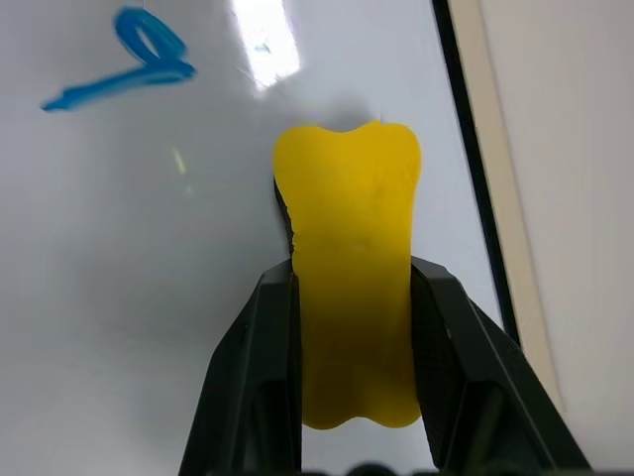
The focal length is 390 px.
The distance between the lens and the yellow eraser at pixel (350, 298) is 85 millimeters.
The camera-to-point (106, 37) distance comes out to 90 millimeters.
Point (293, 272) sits 87 millimeters from the camera.
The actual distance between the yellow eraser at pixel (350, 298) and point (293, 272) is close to 14 millimeters.
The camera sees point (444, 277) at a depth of 83 millimeters.
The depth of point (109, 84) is 92 millimeters.
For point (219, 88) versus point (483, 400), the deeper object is point (219, 88).
